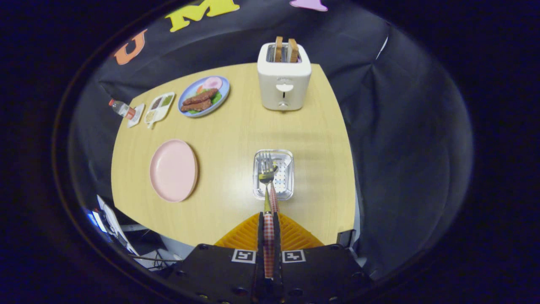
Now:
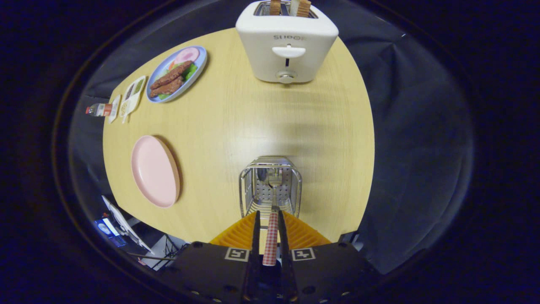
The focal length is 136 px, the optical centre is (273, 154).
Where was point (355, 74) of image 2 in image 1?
[333, 102]
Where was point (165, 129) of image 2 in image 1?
[191, 139]
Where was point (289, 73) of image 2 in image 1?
[285, 102]
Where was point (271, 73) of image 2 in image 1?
[274, 103]
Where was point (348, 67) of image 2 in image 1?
[327, 97]
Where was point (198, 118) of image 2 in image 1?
[221, 131]
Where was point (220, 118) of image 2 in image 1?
[238, 132]
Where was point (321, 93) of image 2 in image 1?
[307, 116]
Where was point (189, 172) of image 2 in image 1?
[206, 171]
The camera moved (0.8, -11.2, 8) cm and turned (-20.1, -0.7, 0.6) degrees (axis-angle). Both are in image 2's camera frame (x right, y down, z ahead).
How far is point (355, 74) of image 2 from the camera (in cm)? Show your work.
Match in image 1: (333, 102)
Lens distortion: too large to triangulate
Estimated depth ≈ 22.2 cm
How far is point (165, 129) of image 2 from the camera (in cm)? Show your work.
Match in image 1: (191, 139)
Lens distortion: too large to triangulate
Estimated depth ≈ 24.9 cm
